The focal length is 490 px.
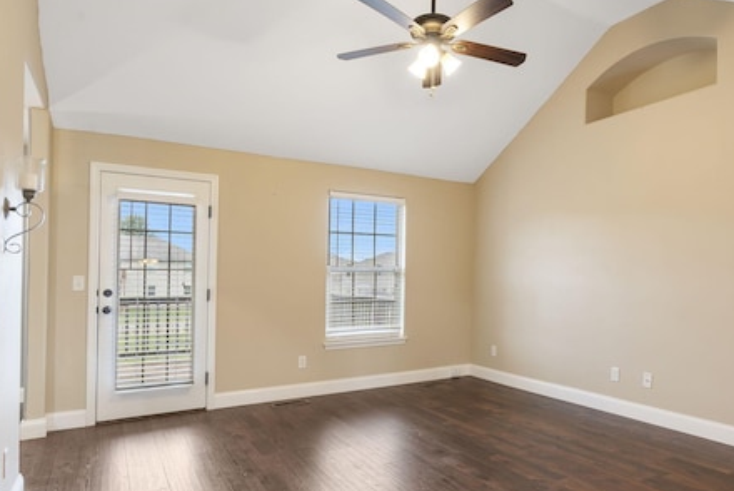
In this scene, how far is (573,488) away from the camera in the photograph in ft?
9.21

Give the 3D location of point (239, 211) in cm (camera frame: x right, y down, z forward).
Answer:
(-120, -31, 502)

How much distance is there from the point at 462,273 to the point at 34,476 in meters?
4.57

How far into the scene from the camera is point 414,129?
207 inches

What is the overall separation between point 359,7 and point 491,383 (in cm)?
420

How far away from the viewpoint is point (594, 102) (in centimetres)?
486

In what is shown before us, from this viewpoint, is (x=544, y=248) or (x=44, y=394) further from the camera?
(x=544, y=248)

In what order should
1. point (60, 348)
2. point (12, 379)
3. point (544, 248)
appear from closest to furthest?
point (12, 379)
point (60, 348)
point (544, 248)

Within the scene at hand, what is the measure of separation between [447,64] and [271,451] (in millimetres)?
2979

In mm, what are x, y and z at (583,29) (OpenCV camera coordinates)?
(2055, -2034, 4568)

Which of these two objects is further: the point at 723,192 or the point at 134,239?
the point at 134,239

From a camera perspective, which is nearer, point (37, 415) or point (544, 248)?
point (37, 415)

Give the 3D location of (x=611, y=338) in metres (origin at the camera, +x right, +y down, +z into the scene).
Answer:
(2.35, 0.88, 4.38)

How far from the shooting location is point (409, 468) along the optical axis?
322 centimetres

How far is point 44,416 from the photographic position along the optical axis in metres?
4.17

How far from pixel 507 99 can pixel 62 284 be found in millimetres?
4448

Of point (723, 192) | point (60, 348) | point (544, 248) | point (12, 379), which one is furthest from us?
point (544, 248)

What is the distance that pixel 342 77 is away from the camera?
4.49 m

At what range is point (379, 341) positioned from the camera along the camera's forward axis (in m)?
5.62

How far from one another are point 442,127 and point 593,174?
5.40 ft

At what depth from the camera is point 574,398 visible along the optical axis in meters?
4.67

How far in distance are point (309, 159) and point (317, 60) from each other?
1237 millimetres

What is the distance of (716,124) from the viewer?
3.68 m
